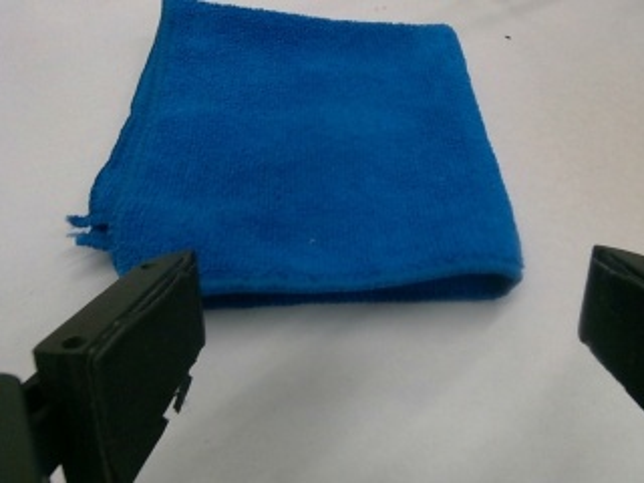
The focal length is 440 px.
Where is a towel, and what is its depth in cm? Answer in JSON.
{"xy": [302, 164], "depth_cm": 17.5}
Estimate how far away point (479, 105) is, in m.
0.23
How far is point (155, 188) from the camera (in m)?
0.16
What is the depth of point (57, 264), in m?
0.16
